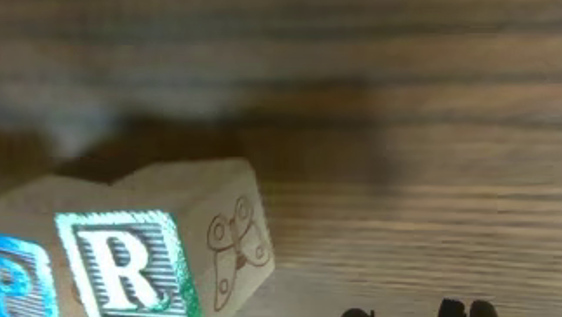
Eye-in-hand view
For my depth test, please say which of the spot at [301, 229] and the spot at [541, 279] is the farther object.
(A) the spot at [301, 229]
(B) the spot at [541, 279]
-> (A) the spot at [301, 229]
